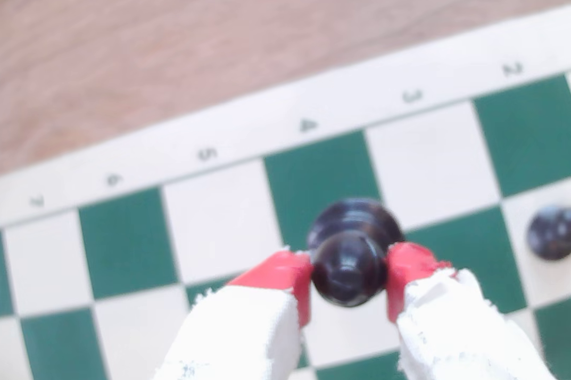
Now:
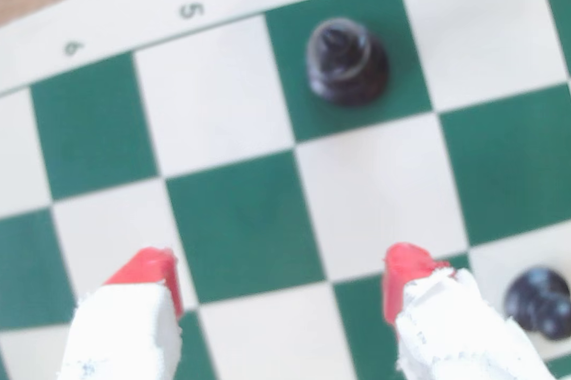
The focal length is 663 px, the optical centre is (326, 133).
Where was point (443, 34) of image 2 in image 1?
[399, 171]
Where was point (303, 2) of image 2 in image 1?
[292, 149]
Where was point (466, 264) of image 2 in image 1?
hidden
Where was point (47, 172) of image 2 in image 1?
[90, 277]
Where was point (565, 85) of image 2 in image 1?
[498, 206]
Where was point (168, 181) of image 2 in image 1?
[187, 287]
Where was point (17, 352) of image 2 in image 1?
out of view
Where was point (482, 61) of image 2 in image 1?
[431, 190]
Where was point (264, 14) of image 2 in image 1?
[262, 158]
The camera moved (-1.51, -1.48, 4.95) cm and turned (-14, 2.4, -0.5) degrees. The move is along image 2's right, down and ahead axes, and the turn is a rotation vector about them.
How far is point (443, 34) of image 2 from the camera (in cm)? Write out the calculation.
Match in image 1: (399, 171)
Lens distortion: small
Without the rotation = (399, 171) rotated by (14, -2.4, 0.5) degrees = (372, 8)
Disparity in x = 372 − 443 = -71 px
Pixels from centre = 372 − 326 = 46 px
Depth = (focal length × move right − pixels from centre × move ahead) ÷ disparity = (663 × (-1.51) − 46 × 4.95) ÷ (-71) = (-1001.13 − 227.7) ÷ (-71) = -1228.83 ÷ (-71) = 17.3 cm
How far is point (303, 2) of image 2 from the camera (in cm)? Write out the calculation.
Match in image 1: (292, 149)
Lens distortion: small
Without the rotation = (292, 149) rotated by (14, -2.4, 0.5) degrees = (263, -16)
Disparity in x = 263 − 303 = -40 px
Pixels from centre = 263 − 326 = -63 px
Depth = (focal length × move right − pixels from centre × move ahead) ÷ disparity = (663 × (-1.51) − (-63) × 4.95) ÷ (-40) = (-1001.13 − (-311.85)) ÷ (-40) = -689.28 ÷ (-40) = 17.2 cm
